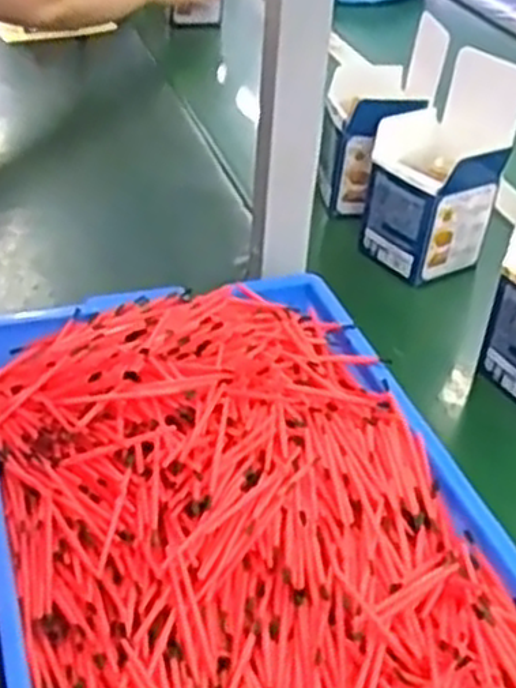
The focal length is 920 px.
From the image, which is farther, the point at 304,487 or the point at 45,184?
the point at 45,184

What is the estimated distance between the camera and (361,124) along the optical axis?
2.924ft

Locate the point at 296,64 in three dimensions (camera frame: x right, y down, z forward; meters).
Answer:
(0.027, -0.208, 0.695)

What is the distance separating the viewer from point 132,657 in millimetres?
466

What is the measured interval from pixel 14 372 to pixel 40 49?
897 millimetres

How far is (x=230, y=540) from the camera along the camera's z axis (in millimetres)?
516

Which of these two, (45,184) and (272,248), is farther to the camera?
(45,184)

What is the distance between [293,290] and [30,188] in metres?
0.449

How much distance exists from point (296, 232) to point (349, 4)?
90.2cm

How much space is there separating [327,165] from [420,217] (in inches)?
7.00

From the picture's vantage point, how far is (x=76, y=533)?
1.660ft

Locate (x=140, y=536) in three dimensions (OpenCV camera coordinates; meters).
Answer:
(-0.066, 0.107, 0.504)

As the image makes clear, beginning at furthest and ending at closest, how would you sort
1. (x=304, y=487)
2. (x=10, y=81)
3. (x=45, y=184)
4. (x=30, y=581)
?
(x=10, y=81) → (x=45, y=184) → (x=304, y=487) → (x=30, y=581)

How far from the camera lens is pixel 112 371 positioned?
0.591 m

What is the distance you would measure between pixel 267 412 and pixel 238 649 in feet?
0.510

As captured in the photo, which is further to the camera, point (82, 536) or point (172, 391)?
point (172, 391)

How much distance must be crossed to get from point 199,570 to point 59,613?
80mm

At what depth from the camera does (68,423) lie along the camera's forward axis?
0.564 metres

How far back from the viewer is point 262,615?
49.8 centimetres

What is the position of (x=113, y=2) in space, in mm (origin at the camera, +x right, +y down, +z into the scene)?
(-192, -452, 1212)

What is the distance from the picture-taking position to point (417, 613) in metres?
0.495

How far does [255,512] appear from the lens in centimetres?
52.4

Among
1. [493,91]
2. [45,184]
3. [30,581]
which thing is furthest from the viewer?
[45,184]
